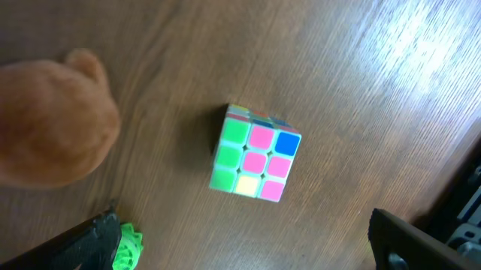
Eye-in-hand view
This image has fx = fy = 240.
Question: Which way would a fan aimed from the brown plush near column 61, row 119 at the puzzle cube near column 259, row 141 push the air, left or right as seen by the camera?
Answer: right

Question: As the camera sees it, on which side, right or left, is the puzzle cube near column 259, row 141 free to be touched without a sideways swipe also catching the brown plush near column 61, row 119?
Answer: right

